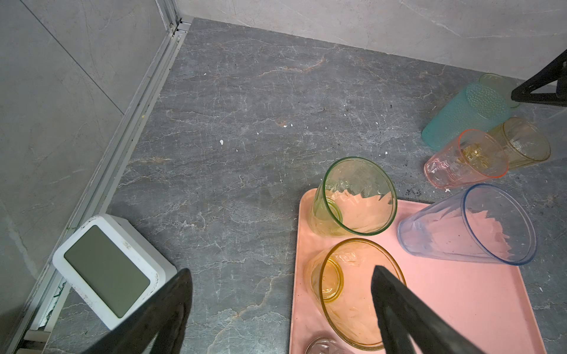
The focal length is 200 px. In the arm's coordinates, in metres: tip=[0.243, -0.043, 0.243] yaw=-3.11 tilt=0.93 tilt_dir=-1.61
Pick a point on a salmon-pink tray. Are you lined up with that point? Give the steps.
Salmon-pink tray: at (477, 295)
Spot straight below the gripper: (267, 275)
Offset right in the image ≈ 0.339 m
Offset up in the image ≈ -0.031 m
Image right, in the arm's axes = (cos(yaw), sin(yaw)) = (cos(-3.11), sin(-3.11)) = (-1.000, -0.032)
Image up, in the arm's axes = (-sin(yaw), cos(yaw)) = (0.032, -1.000)
Move = offset right × image right + offset up × image up = 0.339 × (-1.000, -0.032) + (-0.031) × (0.032, -1.000) = (-0.340, 0.020) m
Goal = tip + move = (0.243, -0.043) + (-0.340, 0.020) = (-0.097, -0.023) m
Length of the move = √((-0.340)² + 0.020²) = 0.341 m
Lined up (within 0.02 m)? 0.341 ≥ 0.02, so no
